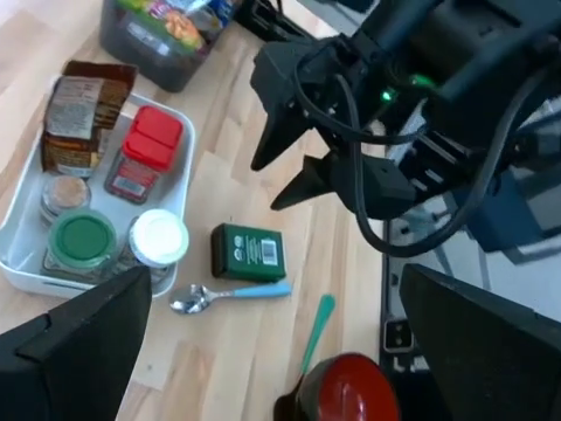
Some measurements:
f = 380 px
If the gripper ignored the item closer to the image's top edge, which of the red-lidded jar or the brown packet near <92, 88> would it pick?
a) the red-lidded jar
b) the brown packet
a
Working up from the photo's lower edge, would the brown packet near <92, 88> be met sooner than the red-lidded jar?
a) yes
b) no
b
